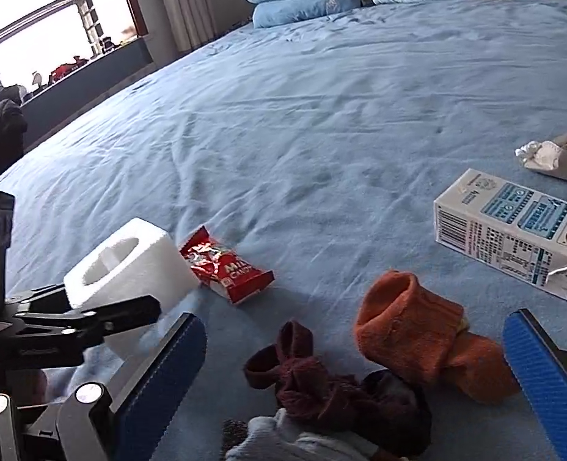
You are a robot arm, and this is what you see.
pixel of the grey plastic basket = Not in view.
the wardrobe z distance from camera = No wardrobe in this image.
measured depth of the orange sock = 16.3 centimeters.
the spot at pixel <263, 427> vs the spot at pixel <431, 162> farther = The spot at pixel <431, 162>.
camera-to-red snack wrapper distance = 27.8 centimeters.
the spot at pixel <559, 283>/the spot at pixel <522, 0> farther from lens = The spot at pixel <522, 0>.
